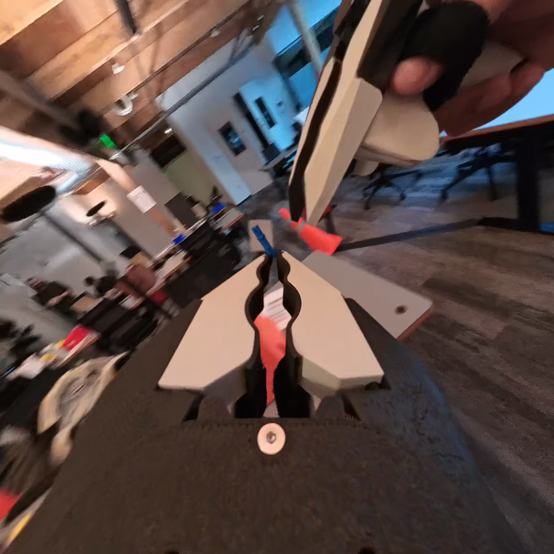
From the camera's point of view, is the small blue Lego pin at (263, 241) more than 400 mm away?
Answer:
no
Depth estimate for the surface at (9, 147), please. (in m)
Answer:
2.517 m
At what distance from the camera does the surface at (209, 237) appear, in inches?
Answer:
106.7 in
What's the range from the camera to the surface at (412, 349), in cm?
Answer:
134.4 cm
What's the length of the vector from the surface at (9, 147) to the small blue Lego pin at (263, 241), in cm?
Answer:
398.0 cm
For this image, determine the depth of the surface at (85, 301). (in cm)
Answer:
437.6 cm
